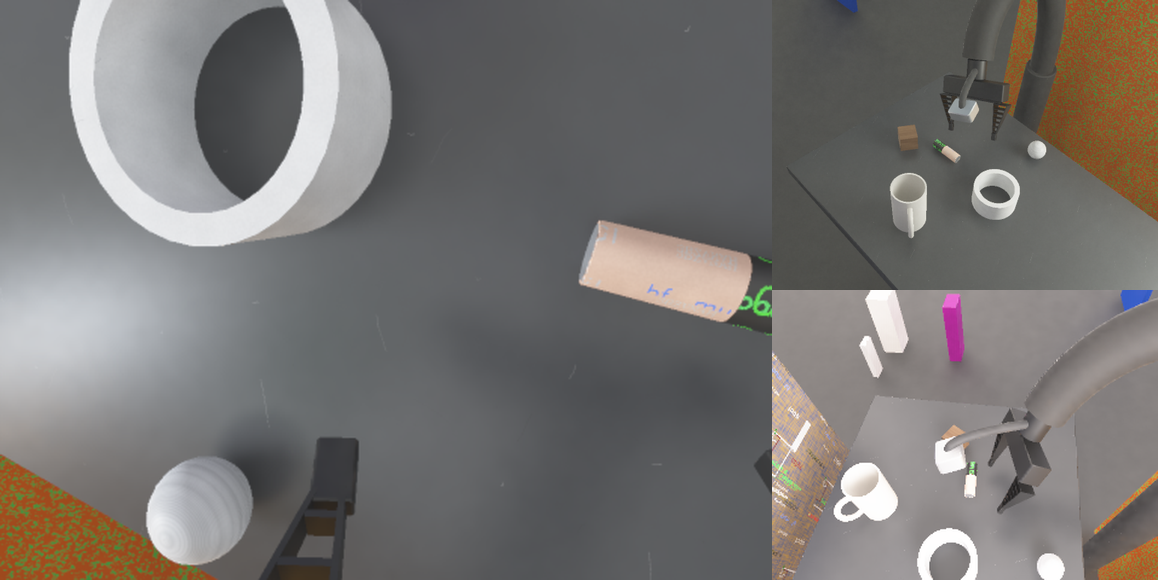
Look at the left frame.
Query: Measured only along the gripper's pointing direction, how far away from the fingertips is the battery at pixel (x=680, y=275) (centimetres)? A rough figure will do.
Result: About 4 cm.
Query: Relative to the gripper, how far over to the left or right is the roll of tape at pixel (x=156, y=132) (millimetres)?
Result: Left by 132 mm.
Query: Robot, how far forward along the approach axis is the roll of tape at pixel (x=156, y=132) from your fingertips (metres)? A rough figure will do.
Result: About 0.11 m.
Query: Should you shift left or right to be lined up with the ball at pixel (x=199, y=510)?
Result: Left.
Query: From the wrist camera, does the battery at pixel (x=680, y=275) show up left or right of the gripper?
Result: Right.
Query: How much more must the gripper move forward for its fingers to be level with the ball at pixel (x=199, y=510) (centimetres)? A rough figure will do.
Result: About 2 cm.
